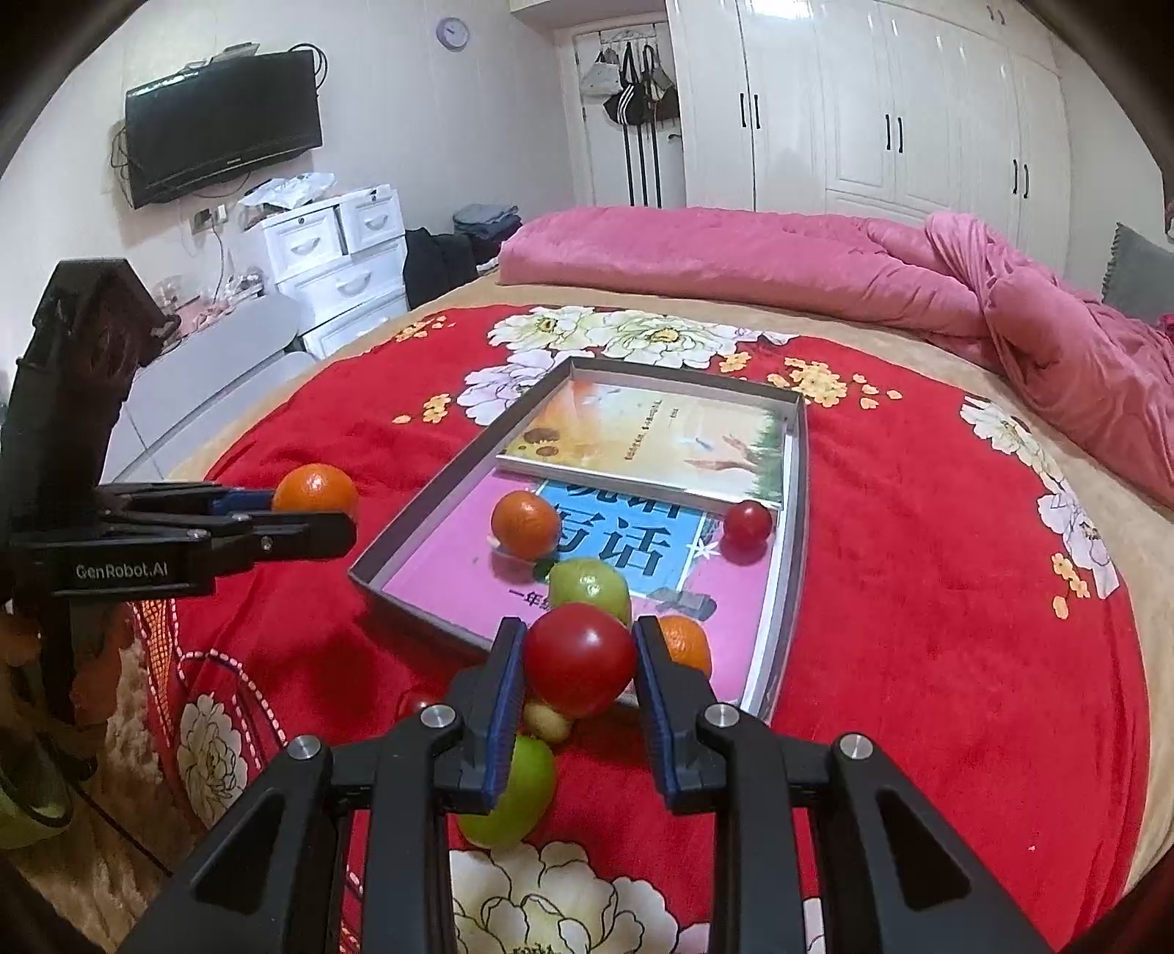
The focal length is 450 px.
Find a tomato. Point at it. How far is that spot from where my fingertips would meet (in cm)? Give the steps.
Where the fingertips would meet: at (586, 637), depth ≈ 12.9 cm
Tomato: at (577, 654), depth ≈ 10.1 cm
Forward = object depth − fingertip depth = 10.1 − 12.9 = -2.8 cm
Right of the fingertips ≈ -0.2 cm
Down from the fingertips ≈ -0.4 cm
Straight-line distance = √(forward² + right² + down²) = √((-2.8)² + (-0.2)² + (-0.4)²) = 2.8 cm
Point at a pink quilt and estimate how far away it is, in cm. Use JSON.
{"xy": [756, 266], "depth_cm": 60.7}
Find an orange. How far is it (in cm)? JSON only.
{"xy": [312, 485], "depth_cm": 16.1}
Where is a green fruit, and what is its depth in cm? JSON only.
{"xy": [527, 793], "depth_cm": 15.0}
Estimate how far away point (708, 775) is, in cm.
6.6
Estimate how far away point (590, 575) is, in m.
0.206
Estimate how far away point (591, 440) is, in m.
0.342
